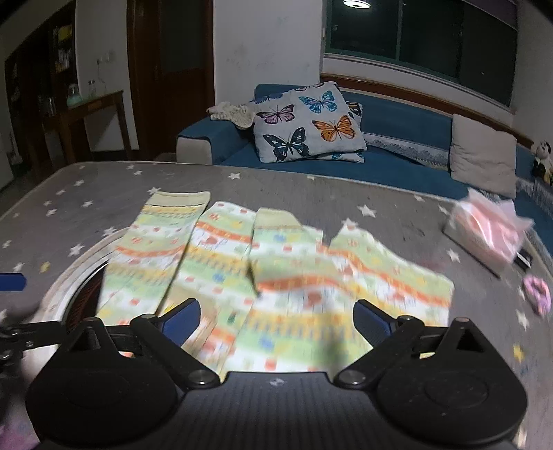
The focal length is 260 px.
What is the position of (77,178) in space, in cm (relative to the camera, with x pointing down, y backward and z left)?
(-14.8, -47.2, 48.4)

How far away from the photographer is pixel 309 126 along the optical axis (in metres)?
1.284

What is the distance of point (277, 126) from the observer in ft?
4.241

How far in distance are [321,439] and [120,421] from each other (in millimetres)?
39

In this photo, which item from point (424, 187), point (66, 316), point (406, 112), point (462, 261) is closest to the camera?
point (66, 316)

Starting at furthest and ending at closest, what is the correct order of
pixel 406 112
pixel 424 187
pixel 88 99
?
pixel 88 99 → pixel 406 112 → pixel 424 187

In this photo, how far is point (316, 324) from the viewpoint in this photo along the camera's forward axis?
0.674 ft

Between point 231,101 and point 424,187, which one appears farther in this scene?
point 231,101

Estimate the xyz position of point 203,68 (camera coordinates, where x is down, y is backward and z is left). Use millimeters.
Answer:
(-1395, -1702, 597)

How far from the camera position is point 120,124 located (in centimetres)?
194.9

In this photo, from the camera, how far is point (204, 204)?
35.7 centimetres

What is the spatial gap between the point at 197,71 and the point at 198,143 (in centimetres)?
118.3

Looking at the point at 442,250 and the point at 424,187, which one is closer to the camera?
the point at 442,250

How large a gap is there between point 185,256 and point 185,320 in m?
0.192

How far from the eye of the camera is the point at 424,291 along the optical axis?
23.6cm

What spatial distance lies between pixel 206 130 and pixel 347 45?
1697mm

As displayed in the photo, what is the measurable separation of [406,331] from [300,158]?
131.6 centimetres

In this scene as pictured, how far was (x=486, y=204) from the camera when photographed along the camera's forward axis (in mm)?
270

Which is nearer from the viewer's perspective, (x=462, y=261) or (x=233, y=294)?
(x=233, y=294)

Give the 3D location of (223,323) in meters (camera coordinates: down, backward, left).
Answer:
(0.076, -0.220, 0.048)

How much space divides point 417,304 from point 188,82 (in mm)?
2293

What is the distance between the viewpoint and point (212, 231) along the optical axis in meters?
0.318

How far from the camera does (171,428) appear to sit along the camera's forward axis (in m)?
0.036
